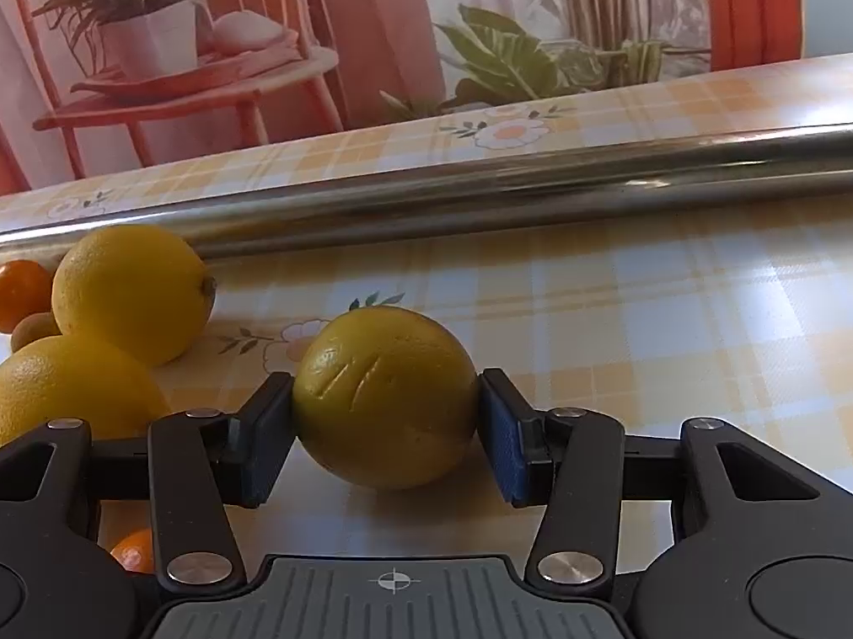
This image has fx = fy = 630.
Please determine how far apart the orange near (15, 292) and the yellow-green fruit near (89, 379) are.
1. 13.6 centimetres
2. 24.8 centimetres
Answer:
1
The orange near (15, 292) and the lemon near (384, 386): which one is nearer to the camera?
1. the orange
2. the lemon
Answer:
2
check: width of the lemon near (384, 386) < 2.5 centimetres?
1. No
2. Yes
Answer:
1
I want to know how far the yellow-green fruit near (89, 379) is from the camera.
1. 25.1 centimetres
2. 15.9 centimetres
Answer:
2
